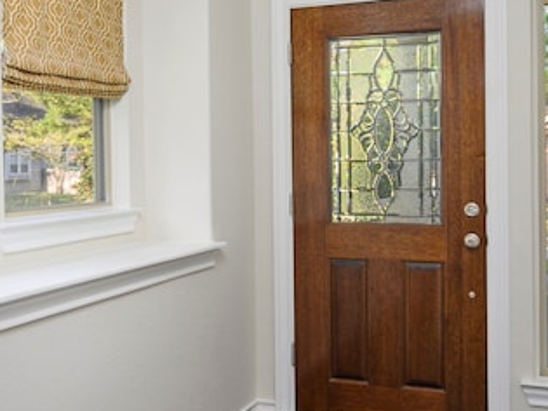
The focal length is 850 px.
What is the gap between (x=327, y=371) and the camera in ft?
12.8

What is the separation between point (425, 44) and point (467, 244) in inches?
34.5

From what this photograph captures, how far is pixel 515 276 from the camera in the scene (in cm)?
363

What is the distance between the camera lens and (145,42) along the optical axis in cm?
356

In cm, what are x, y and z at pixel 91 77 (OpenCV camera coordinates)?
(-68, -48, 311)

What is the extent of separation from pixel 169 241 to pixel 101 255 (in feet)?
1.75

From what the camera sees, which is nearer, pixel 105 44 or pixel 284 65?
pixel 105 44

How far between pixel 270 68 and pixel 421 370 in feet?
4.91

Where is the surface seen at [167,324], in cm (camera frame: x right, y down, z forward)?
(-40, 44, 317)

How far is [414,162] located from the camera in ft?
12.3

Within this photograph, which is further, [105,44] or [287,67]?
[287,67]

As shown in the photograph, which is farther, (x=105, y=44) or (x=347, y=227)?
(x=347, y=227)

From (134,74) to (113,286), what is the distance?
1.09 m

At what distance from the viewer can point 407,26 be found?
3.71 m

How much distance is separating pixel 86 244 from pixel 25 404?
833mm

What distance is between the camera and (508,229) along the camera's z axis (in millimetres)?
3615

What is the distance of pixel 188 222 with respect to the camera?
355 cm

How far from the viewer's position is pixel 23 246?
2.73 m

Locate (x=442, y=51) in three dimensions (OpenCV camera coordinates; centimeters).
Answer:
(72, -66, 368)

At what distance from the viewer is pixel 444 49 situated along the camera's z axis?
12.0ft

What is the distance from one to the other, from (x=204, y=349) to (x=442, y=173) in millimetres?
1262
